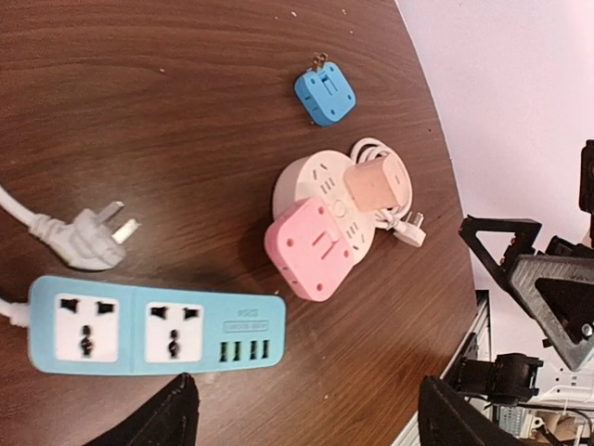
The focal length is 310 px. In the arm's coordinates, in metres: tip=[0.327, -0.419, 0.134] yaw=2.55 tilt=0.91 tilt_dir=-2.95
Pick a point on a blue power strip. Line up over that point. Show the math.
Blue power strip: at (91, 327)
Where the gripper would land: (194, 345)
Gap right in the image ≈ -0.059 m
Gap up in the image ≈ 0.010 m
Image right, in the arm's axes = (cos(yaw), sin(yaw)) = (cos(2.55), sin(2.55)) = (-0.830, 0.558)
Image up, in the arm's axes = (-sin(yaw), cos(yaw)) = (-0.558, -0.830)
Move = gap right × image right + gap up × image up = -0.059 × (-0.830, 0.558) + 0.010 × (-0.558, -0.830) = (0.043, -0.041) m
Target = tip + move = (0.327, -0.419) + (0.043, -0.041) = (0.370, -0.460) m
Distance to move = √(0.043² + (-0.041)²) = 0.059 m
Lined up before moving (within 0.02 m)? 0.059 ≥ 0.02, so no
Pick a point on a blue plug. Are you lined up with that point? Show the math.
Blue plug: at (325, 92)
Where the gripper would land: (194, 345)
Gap right in the image ≈ 0.118 m
Gap up in the image ≈ 0.219 m
Image right, in the arm's axes = (cos(yaw), sin(yaw)) = (cos(2.55), sin(2.55)) = (-0.830, 0.558)
Image up, in the arm's axes = (-sin(yaw), cos(yaw)) = (-0.558, -0.830)
Move = gap right × image right + gap up × image up = 0.118 × (-0.830, 0.558) + 0.219 × (-0.558, -0.830) = (-0.220, -0.116) m
Target = tip + move = (0.327, -0.419) + (-0.220, -0.116) = (0.107, -0.535) m
Distance to move = √((-0.220)² + (-0.116)²) = 0.249 m
Lined up (within 0.02 m)? 0.249 ≥ 0.02, so no
